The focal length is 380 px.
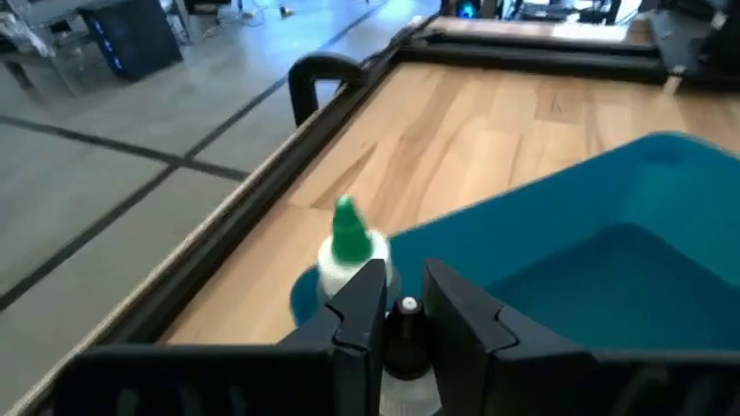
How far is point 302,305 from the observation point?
0.16 metres

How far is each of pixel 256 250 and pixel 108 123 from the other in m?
2.58

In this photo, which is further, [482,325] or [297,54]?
[297,54]

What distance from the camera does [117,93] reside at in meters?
2.60

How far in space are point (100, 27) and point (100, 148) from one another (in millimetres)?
1013

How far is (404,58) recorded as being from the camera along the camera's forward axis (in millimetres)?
497

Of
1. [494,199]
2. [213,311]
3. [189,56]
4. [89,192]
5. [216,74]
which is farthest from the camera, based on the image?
[189,56]

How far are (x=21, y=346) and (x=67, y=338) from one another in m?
0.14

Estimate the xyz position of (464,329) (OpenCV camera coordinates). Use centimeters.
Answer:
(1.7, 2.2, 6.9)

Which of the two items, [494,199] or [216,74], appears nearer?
[494,199]

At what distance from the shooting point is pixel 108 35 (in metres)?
2.51

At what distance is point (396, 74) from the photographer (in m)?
0.47

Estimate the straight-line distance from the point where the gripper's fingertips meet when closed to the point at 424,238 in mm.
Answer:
80

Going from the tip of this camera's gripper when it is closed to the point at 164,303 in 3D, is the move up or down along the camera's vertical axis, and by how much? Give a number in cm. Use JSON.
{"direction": "down", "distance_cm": 3.7}

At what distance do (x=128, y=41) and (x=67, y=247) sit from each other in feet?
5.98

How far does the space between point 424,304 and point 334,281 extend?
0.04m

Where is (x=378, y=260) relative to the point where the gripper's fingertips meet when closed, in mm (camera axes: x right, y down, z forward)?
(-8, -6, -6)

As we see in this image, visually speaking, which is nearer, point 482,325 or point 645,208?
point 482,325

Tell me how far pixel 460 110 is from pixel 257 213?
0.24 meters

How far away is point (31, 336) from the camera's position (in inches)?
47.31

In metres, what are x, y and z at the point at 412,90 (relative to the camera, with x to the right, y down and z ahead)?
(0.047, -0.142, 0.440)

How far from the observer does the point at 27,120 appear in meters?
2.39

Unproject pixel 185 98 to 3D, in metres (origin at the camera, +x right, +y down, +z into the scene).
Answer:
(-1.225, -0.741, 2.441)

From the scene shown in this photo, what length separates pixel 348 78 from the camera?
42.1 centimetres

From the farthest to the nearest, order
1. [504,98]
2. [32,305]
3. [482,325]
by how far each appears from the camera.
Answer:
[32,305] → [504,98] → [482,325]

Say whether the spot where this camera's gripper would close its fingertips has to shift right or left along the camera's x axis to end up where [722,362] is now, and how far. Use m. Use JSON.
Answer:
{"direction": "right", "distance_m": 0.022}

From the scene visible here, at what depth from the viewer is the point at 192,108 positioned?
2.33 m
